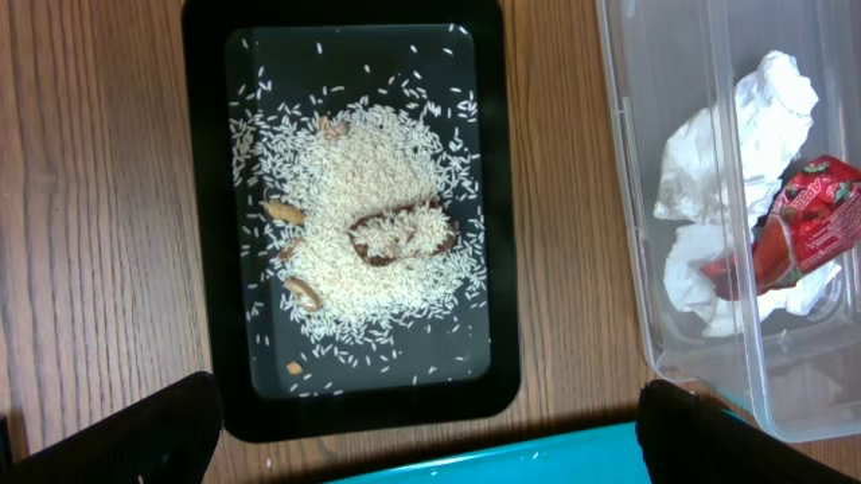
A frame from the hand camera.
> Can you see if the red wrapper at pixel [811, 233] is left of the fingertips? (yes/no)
no
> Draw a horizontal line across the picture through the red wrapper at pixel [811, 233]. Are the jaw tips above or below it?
below
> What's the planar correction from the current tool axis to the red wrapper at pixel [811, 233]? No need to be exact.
right 27 cm and down 5 cm
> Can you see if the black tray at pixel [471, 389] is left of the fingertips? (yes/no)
no
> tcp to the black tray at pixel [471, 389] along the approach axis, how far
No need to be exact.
16 cm
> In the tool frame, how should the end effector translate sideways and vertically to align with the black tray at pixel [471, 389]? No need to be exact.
right 3 cm and down 16 cm
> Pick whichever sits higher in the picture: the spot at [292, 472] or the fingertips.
the fingertips
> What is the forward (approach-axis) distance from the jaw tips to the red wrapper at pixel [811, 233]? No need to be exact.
20 cm
